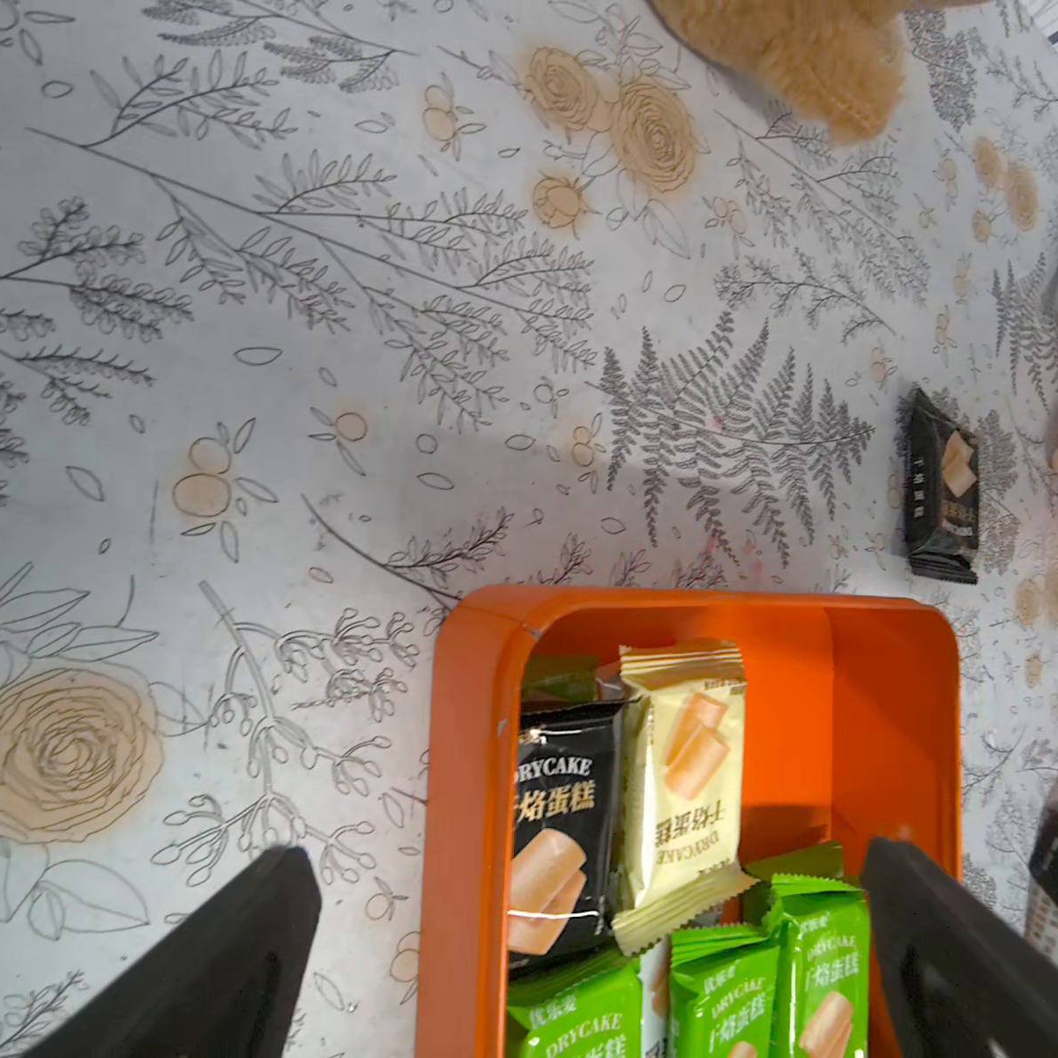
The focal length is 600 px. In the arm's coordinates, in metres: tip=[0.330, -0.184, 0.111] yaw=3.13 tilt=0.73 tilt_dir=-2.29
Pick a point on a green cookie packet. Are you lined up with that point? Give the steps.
Green cookie packet: pixel (816, 916)
Where the gripper would land, going straight down: (408, 726)
Gap right in the picture ≈ 0.144 m
Gap up in the picture ≈ -0.076 m
Picture right, in the arm's axes = (cos(yaw), sin(yaw)) = (cos(3.13), sin(3.13)) = (-1.000, 0.012)
Picture up, in the arm's axes = (-sin(yaw), cos(yaw)) = (-0.012, -1.000)
Move = gap right · picture right + gap up · picture up = 0.144 · (-1.000, 0.012) + (-0.076) · (-0.012, -1.000) = (-0.143, 0.078) m
New position = tip + move = (0.330, -0.184) + (-0.143, 0.078) = (0.187, -0.106) m
Length of the move = √((-0.143)² + 0.078²) = 0.163 m
Lined up (within 0.02 m)? 0.163 ≥ 0.02, so no
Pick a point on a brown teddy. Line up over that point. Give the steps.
Brown teddy: pixel (823, 49)
Where the gripper would land, going straight down: (408, 726)
Gap right in the picture ≈ 0.118 m
Gap up in the picture ≈ 0.207 m
Picture right, in the arm's axes = (cos(yaw), sin(yaw)) = (cos(3.13), sin(3.13)) = (-1.000, 0.012)
Picture up, in the arm's axes = (-sin(yaw), cos(yaw)) = (-0.012, -1.000)
Move = gap right · picture right + gap up · picture up = 0.118 · (-1.000, 0.012) + 0.207 · (-0.012, -1.000) = (-0.120, -0.206) m
New position = tip + move = (0.330, -0.184) + (-0.120, -0.206) = (0.210, -0.390) m
Length of the move = √((-0.120)² + (-0.206)²) = 0.238 m
Lined up already (within 0.02 m)? 0.238 ≥ 0.02, so no
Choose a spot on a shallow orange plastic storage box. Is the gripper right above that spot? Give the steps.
Shallow orange plastic storage box: pixel (852, 751)
Where the gripper would land, going straight down: (408, 726)
Gap right in the picture ≈ 0.194 m
Gap up in the picture ≈ -0.031 m
Picture right, in the arm's axes = (cos(yaw), sin(yaw)) = (cos(3.13), sin(3.13)) = (-1.000, 0.012)
Picture up, in the arm's axes = (-sin(yaw), cos(yaw)) = (-0.012, -1.000)
Move = gap right · picture right + gap up · picture up = 0.194 · (-1.000, 0.012) + (-0.031) · (-0.012, -1.000) = (-0.194, 0.033) m
New position = tip + move = (0.330, -0.184) + (-0.194, 0.033) = (0.136, -0.151) m
Length of the move = √((-0.194)² + 0.033²) = 0.197 m
Lined up (within 0.02 m)? 0.197 ≥ 0.02, so no
